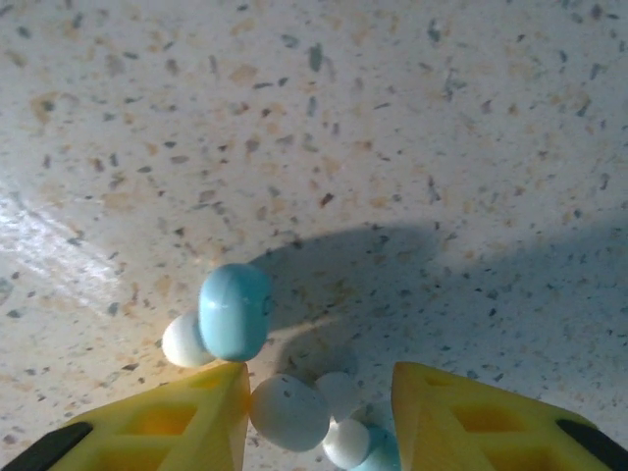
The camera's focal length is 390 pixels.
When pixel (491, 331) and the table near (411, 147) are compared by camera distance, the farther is pixel (491, 331).
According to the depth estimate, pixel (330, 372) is 102 mm from the camera.
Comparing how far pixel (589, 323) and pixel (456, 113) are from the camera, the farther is pixel (589, 323).
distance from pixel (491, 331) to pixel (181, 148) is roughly 96 mm
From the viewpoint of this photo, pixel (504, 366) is 116 mm away.
